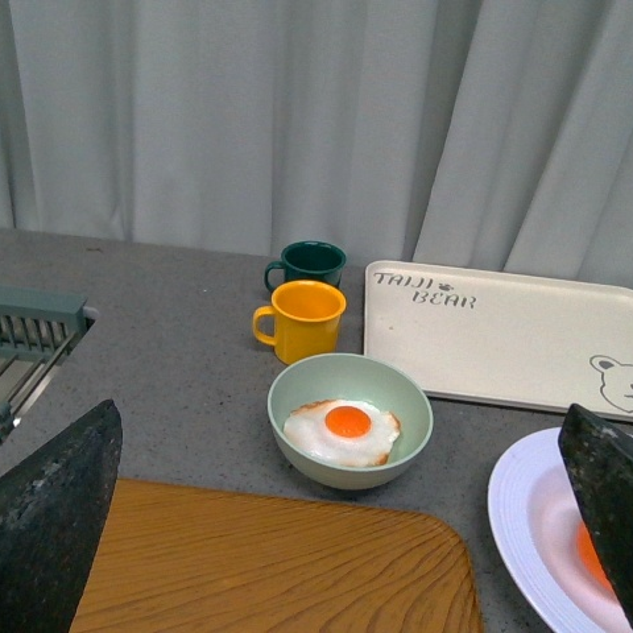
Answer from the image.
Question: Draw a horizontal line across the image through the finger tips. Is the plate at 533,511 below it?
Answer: Yes

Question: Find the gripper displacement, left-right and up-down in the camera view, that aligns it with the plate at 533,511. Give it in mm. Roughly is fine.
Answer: Right by 175 mm, down by 251 mm

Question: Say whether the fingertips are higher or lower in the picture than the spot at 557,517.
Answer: Higher

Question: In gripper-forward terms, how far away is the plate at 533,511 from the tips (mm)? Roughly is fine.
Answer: 191 mm

